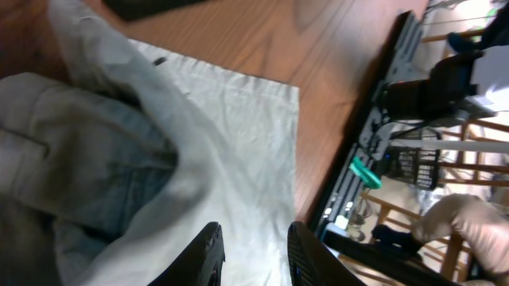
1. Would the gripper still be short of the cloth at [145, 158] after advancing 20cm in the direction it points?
No
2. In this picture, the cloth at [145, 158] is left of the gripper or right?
Hmm, left.
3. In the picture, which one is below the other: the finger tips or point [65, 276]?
In the picture, point [65, 276] is below the finger tips.
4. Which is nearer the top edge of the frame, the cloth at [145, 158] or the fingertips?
The cloth at [145, 158] is nearer the top of the frame than the fingertips.
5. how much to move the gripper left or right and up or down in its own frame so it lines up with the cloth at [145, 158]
It's 10.2cm left and 4.5cm down in the gripper's frame.
